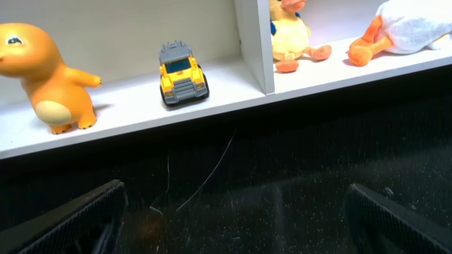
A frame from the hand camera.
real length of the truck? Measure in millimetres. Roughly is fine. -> 79 mm
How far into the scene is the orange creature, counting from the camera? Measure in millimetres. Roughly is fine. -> 267 mm
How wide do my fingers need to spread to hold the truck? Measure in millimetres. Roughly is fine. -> 53 mm
